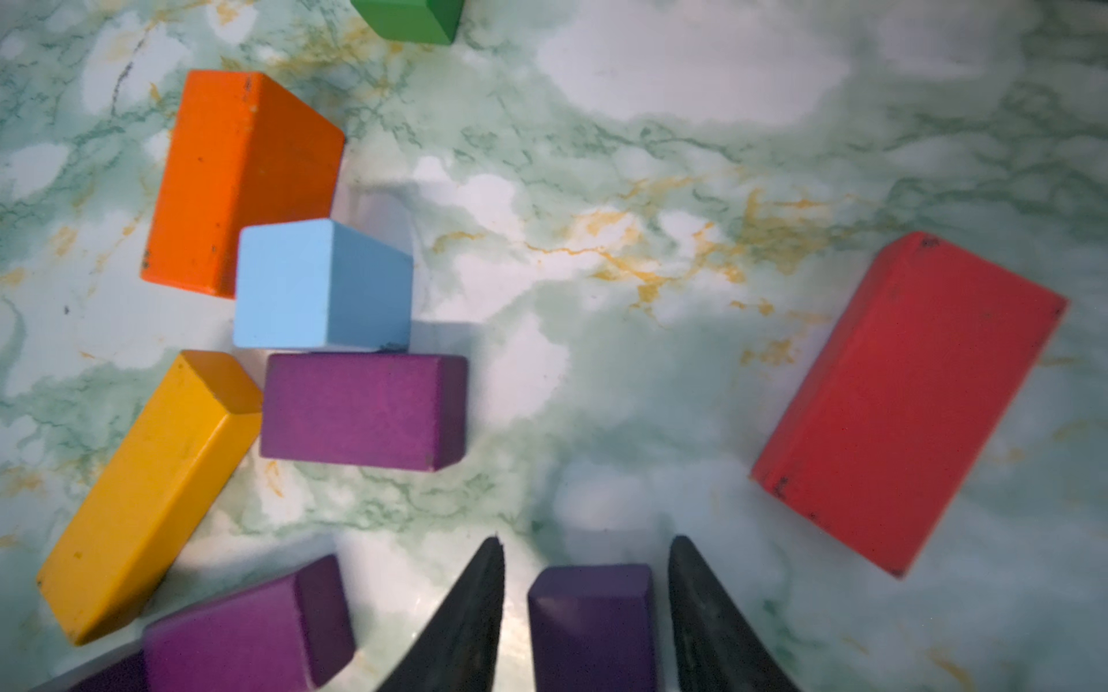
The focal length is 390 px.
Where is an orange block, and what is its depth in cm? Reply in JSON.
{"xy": [255, 152], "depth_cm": 10.8}
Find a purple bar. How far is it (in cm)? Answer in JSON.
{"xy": [363, 409], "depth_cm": 10.8}
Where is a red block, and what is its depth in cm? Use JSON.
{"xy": [944, 327], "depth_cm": 8.0}
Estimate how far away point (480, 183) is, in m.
0.12
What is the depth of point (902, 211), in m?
0.10
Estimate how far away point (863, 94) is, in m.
0.10
